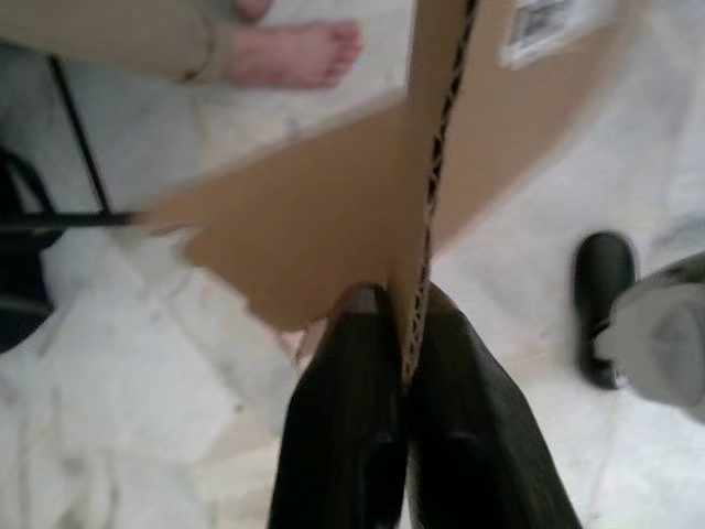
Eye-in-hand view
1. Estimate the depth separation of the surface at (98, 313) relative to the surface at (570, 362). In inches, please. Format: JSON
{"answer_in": 10.7}
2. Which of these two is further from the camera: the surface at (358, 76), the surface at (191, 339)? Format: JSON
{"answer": "surface at (191, 339)"}
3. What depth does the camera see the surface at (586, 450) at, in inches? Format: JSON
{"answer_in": 22.6}
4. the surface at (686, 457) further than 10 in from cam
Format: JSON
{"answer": true}
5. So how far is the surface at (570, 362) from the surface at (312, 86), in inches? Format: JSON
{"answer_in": 20.3}
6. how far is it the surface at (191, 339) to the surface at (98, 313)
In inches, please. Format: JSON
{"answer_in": 8.7}
